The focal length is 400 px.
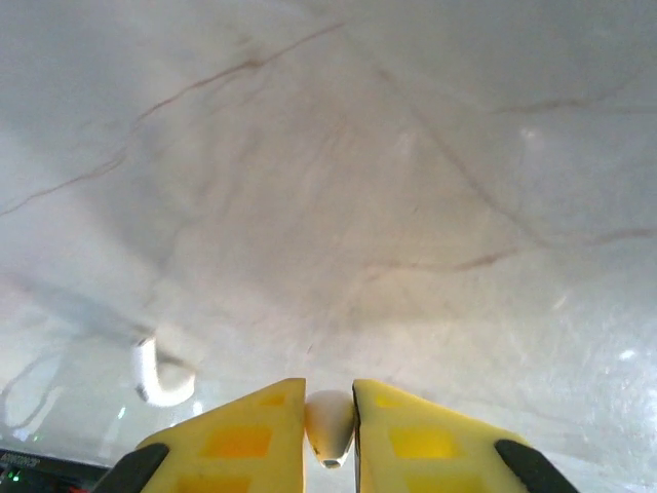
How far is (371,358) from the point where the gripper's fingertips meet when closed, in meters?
0.024

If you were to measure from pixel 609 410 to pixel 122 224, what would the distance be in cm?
13.3

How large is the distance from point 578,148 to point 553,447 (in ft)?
0.375

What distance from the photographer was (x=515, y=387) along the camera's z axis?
0.109m

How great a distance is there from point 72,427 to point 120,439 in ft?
0.116

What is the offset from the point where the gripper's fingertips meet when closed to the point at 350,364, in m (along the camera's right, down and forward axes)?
(0.006, -0.001, 0.025)

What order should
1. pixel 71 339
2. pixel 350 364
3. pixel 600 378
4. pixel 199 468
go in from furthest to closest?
pixel 71 339 → pixel 350 364 → pixel 600 378 → pixel 199 468

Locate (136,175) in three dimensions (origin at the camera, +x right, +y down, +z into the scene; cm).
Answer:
(-3.8, -1.5, 8.0)

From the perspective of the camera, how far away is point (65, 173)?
0.276ft

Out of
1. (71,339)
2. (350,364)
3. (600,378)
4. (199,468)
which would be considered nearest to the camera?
(199,468)

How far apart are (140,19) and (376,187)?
44 mm

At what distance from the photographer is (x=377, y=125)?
62mm

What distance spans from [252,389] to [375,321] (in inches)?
2.76

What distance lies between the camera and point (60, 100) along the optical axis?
0.071 metres

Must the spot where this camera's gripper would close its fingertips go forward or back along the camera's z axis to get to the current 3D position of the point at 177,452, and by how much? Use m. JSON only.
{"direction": "back", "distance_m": 0.032}

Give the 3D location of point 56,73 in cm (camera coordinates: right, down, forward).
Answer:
(-4.5, -2.9, 6.7)

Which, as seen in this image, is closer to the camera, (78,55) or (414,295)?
(78,55)

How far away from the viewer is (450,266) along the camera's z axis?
0.264 feet

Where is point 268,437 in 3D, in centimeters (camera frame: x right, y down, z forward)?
(-0.9, 3.1, 6.6)

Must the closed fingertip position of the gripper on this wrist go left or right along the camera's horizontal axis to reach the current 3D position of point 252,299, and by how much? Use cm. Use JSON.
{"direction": "left", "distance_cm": 2.0}

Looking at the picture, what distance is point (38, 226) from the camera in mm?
100

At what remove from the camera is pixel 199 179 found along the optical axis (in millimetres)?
77

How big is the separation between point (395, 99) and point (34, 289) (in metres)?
0.127

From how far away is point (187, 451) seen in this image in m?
0.061

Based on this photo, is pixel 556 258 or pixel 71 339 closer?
pixel 556 258

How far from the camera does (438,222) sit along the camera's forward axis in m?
0.073

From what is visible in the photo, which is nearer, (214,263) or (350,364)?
(214,263)
